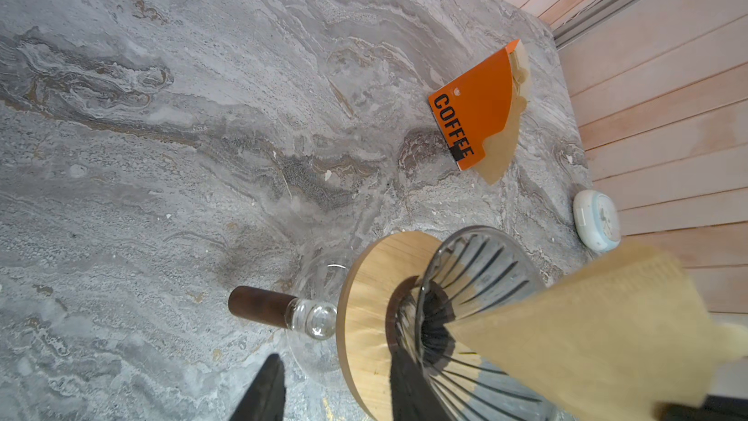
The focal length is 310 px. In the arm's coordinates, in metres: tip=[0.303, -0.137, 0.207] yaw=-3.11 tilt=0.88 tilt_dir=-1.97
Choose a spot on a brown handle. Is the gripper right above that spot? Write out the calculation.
Brown handle: pixel (256, 304)
Spot straight below the gripper: (228, 325)
Gap right in the image ≈ 0.008 m
Gap up in the image ≈ 0.016 m
Image right, in the arm's axes = (cos(yaw), sin(yaw)) = (cos(-3.11), sin(-3.11)) = (-1.000, -0.032)
Image up, in the arm's axes = (-sin(yaw), cos(yaw)) = (0.032, -1.000)
Move = gap right * image right + gap up * image up = 0.008 * (-1.000, -0.032) + 0.016 * (0.032, -1.000) = (-0.007, -0.016) m
Target = tip + move = (0.303, -0.137) + (-0.007, -0.016) = (0.296, -0.153) m
Length of the move = sqrt((-0.007)^2 + (-0.016)^2) = 0.017 m
Lined up (within 0.02 m)? 0.017 < 0.02, so yes
